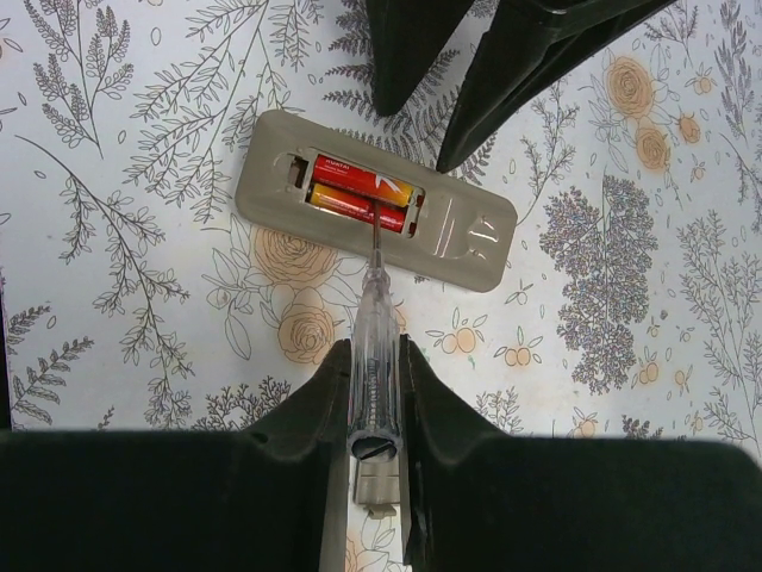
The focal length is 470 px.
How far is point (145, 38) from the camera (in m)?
0.197
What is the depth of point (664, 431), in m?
0.286
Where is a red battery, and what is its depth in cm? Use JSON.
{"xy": [329, 172], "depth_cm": 19.9}
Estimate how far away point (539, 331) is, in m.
0.258
